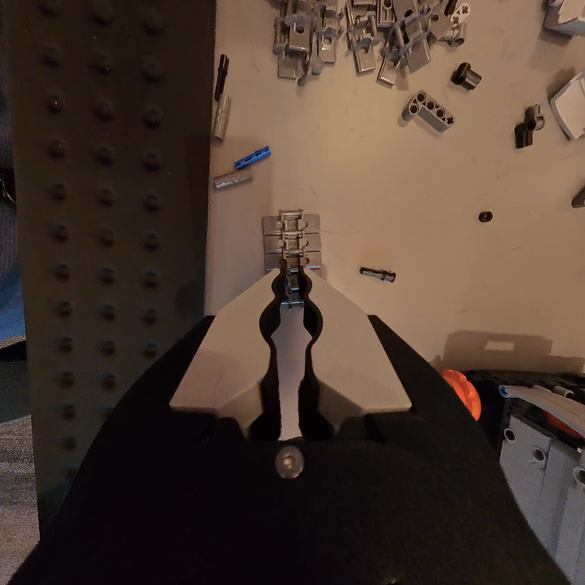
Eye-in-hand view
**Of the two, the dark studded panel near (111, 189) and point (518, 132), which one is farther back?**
The more distant is point (518, 132).

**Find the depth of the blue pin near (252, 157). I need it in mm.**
Maybe 153 mm.

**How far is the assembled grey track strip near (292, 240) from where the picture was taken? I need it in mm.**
Depth: 164 mm.

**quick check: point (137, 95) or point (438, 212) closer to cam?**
It's point (137, 95).

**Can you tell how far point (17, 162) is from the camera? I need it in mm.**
Roughly 128 mm from the viewpoint.

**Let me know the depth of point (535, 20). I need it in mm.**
Depth: 161 mm.

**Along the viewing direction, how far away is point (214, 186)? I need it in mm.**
About 158 mm from the camera.

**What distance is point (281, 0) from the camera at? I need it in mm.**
Its depth is about 146 mm.

